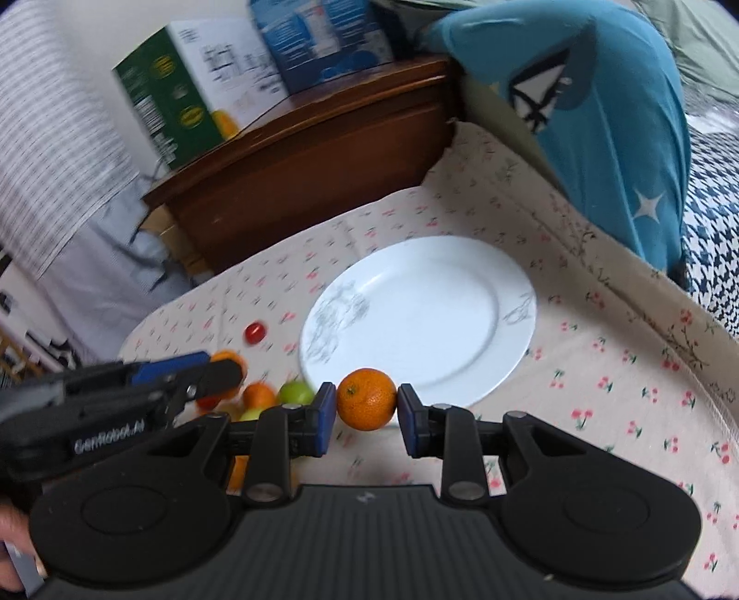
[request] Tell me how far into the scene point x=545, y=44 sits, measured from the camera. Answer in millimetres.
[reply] 153 mm
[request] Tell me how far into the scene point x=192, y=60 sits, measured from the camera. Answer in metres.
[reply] 0.315 m
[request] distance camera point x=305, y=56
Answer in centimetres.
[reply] 51.9 cm
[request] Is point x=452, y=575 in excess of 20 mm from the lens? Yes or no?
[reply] yes
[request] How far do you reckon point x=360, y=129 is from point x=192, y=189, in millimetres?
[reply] 259 mm
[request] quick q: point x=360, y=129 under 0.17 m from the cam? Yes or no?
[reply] no
